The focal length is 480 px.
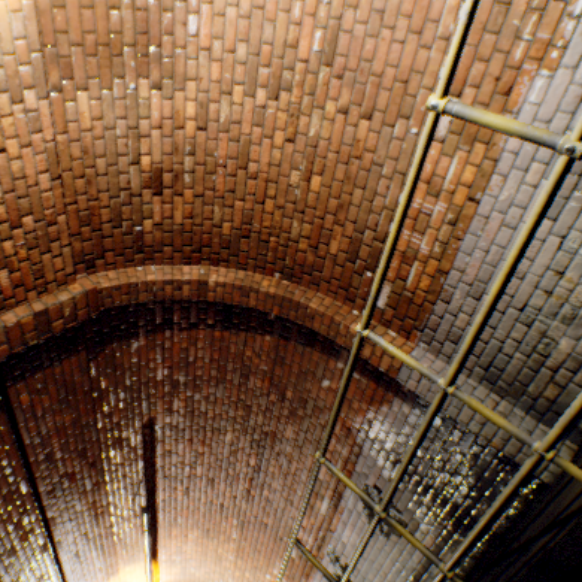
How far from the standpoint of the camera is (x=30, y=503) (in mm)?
5464

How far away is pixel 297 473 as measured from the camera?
6401 millimetres

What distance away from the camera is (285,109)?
375 centimetres

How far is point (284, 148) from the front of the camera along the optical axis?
12.9ft

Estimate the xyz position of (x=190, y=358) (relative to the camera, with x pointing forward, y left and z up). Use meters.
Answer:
(5.57, 1.22, -0.79)

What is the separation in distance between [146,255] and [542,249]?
3261 mm

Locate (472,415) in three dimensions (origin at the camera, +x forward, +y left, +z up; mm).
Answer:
(3992, -1382, -963)

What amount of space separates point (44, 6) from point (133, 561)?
28.6ft

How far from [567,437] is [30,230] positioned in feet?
14.2

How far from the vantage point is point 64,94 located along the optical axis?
329 cm

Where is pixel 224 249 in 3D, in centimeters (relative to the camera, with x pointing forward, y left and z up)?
(462, 68, 41)

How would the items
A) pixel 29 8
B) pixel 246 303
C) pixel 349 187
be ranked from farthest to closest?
pixel 246 303
pixel 349 187
pixel 29 8

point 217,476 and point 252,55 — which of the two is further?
point 217,476

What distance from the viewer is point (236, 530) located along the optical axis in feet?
26.3

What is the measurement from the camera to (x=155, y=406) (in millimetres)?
5989

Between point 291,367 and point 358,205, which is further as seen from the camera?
point 291,367

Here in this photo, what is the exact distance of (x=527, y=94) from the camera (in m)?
3.00

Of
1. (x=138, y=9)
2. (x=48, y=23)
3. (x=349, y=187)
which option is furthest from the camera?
(x=349, y=187)

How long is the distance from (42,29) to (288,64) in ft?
5.74

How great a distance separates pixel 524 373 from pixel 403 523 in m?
2.49

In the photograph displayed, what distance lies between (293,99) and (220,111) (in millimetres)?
598

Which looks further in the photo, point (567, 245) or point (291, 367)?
point (291, 367)

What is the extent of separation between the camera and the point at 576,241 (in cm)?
319
